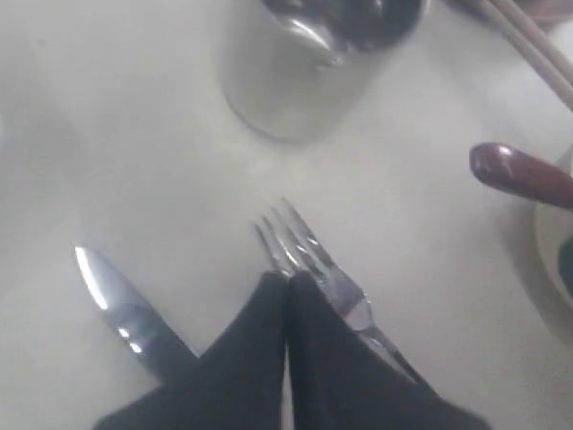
Q1. Give a pixel on a slim steel fork, and its distance along the optical axis in centimeters.
A1. (306, 254), 21 cm

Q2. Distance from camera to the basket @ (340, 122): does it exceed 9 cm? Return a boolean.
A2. I'd need a view that shows the basket, and this one doesn't.

Q3. Is the spot at pixel (400, 13) in front of the spot at pixel (399, 355), as seen from the camera? Return a boolean.
A3. true

